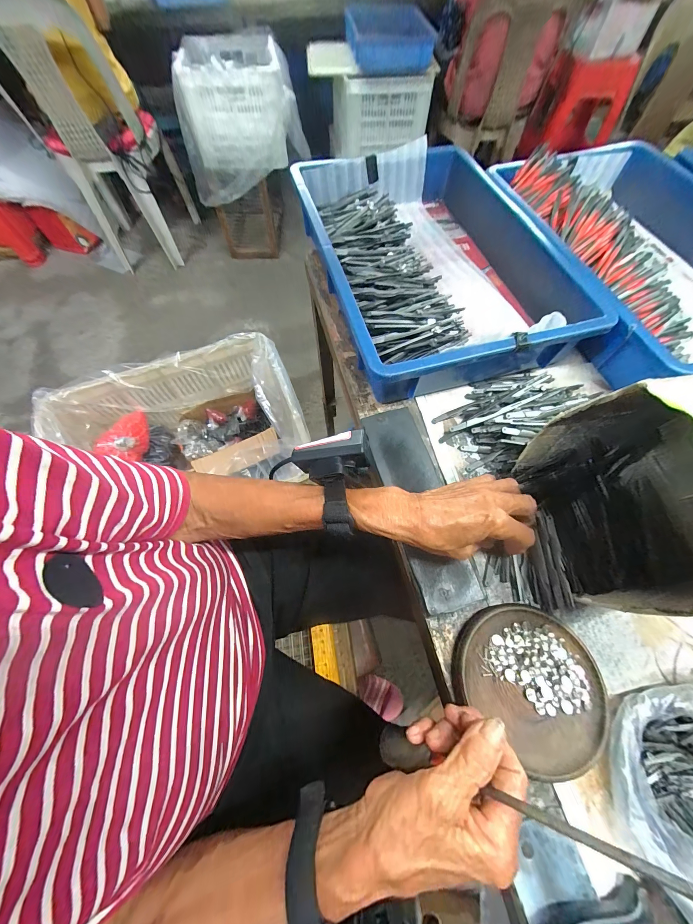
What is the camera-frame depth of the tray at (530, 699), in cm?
25.1
